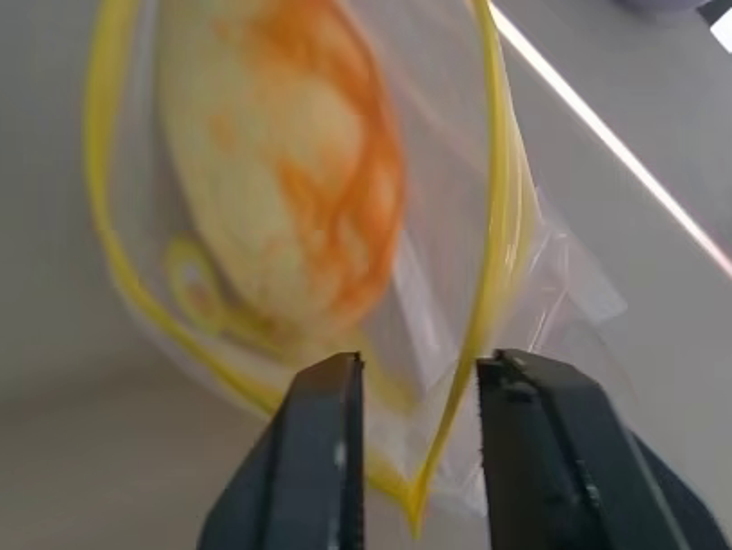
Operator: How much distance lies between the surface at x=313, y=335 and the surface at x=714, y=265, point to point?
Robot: 28.7 centimetres.
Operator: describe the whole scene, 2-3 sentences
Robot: Two dark gripper jaws come up from the bottom of the frame, close to a clear bag with a yellow border. A blurry pale oval item with orange patches, likely some kind of bread, shows in the bag, along with a small yellow round shape. The background is a plain grey surface with a bright line running diagonally across the right side.
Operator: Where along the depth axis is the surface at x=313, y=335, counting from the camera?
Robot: 15.3 centimetres.
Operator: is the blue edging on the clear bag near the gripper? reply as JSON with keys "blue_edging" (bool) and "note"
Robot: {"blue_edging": false, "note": "The edging on the clear bag is yellow, not blue. It runs close to the gripper jaws."}
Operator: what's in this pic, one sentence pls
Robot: A dark two-jaw gripper is at the edge of a clear plastic bag with yellow trim, with a pale, orange-streaked oval item that looks like bread showing inside it.
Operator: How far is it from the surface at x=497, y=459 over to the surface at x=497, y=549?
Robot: 1.0 centimetres.
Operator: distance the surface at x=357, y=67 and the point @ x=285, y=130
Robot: 2.0 centimetres.
